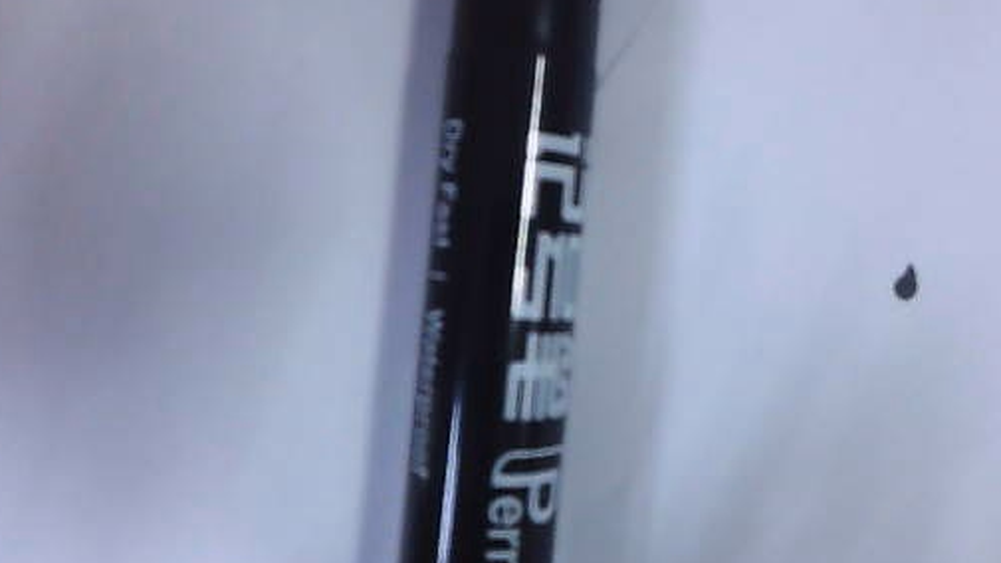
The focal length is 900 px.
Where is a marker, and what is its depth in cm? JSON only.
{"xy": [494, 351], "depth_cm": 9.1}
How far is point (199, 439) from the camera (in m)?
0.111
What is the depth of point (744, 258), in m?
0.104
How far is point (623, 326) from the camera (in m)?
0.105
